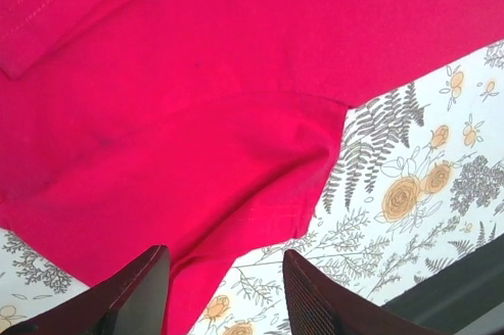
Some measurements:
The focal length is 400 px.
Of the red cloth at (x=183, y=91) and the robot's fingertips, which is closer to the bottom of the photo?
the robot's fingertips

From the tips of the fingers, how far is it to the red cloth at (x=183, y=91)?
100 millimetres

